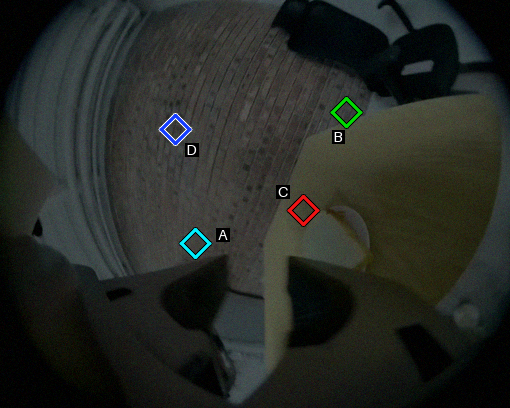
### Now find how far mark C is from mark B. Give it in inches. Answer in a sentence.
The straight-line distance between mark B and mark C is 32.2 inches.

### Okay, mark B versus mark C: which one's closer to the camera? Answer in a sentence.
For mark B versus mark C, closer to the camera is mark C.

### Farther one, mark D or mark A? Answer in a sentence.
Measured from the camera, the farther of mark D and mark A is mark A.

